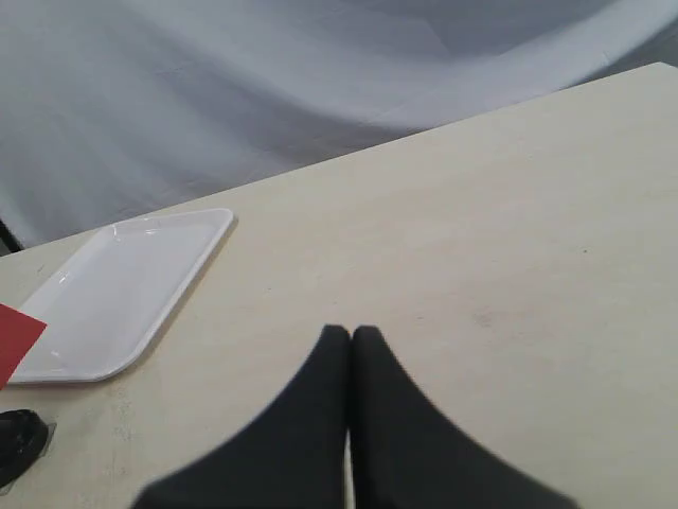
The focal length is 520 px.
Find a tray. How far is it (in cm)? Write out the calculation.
Pixel: (123, 293)
Edges: (28, 384), (202, 209)
Size in the image = √((202 - 28)² + (384 - 209)²) = 247 px
Actual size ≈ 27.5 cm
Distance from the camera = focal length × actual size / size in the image = 520 × 27.5 / 247 = 57.9 cm
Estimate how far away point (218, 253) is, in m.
0.574
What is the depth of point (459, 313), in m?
0.398
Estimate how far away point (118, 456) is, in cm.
37.0
